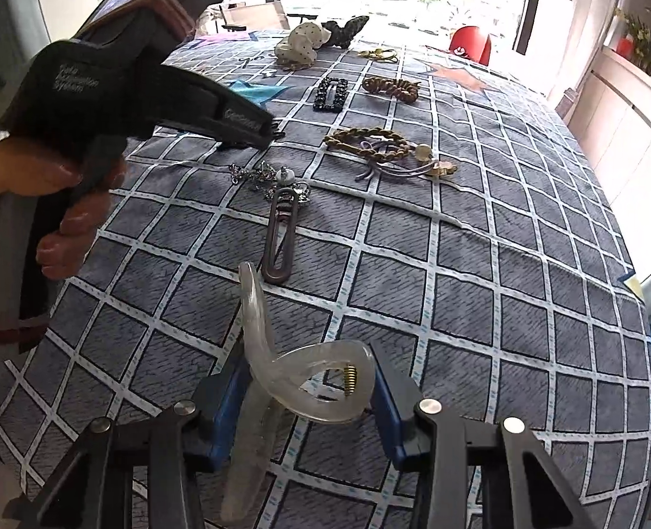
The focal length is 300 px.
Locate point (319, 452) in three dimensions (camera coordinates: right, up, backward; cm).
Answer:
(-0.1, -7.6, -10.2)

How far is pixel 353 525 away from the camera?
0.084 m

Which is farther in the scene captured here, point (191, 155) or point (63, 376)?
point (191, 155)

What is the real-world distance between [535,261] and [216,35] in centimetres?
74.3

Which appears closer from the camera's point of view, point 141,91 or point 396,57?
point 141,91

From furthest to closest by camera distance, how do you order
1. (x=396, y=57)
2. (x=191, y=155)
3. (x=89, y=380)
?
1. (x=396, y=57)
2. (x=191, y=155)
3. (x=89, y=380)

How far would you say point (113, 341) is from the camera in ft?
0.398

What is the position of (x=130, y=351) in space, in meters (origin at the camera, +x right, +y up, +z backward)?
(-0.097, -0.043, -0.119)

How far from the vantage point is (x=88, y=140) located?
0.066 m

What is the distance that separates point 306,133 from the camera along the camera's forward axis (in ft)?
0.727

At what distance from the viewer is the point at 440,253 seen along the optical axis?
0.528 ft

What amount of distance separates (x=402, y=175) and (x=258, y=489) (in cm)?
20.0

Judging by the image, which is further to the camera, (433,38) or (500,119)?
(433,38)

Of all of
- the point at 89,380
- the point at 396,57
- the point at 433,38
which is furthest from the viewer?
the point at 433,38

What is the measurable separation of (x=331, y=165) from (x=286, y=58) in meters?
0.254

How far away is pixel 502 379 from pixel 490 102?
1.160 feet

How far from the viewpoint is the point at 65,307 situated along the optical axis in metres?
0.129

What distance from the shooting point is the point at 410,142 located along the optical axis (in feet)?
0.732

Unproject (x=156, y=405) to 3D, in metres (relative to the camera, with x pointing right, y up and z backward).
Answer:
(-0.076, -0.064, -0.107)

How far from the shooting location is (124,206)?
6.91 inches

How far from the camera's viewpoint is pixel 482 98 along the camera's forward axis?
1.012ft

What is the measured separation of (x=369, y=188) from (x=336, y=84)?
0.172 m

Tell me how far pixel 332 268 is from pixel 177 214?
106 millimetres
